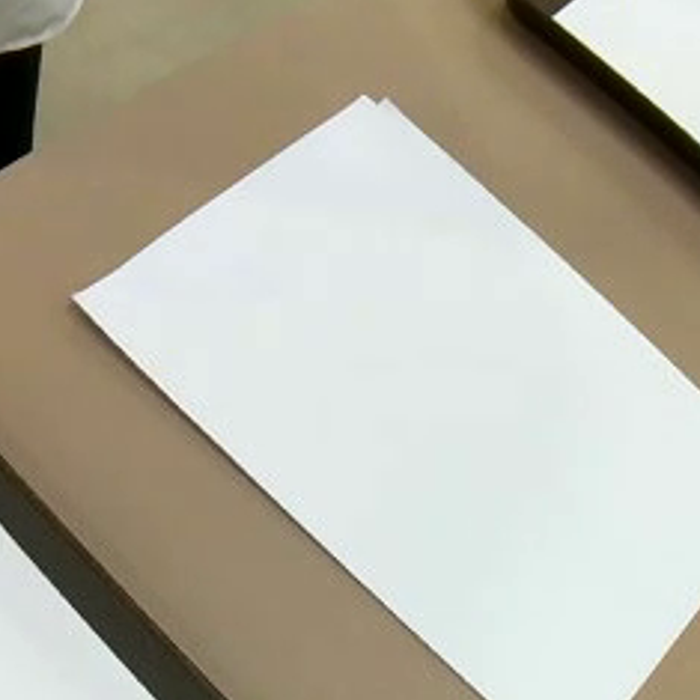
- the depth at the paper @ <376, 341> (m)?
= 0.497
- What's your best estimate of how long the paper @ <376, 341> is (m)?
= 0.300
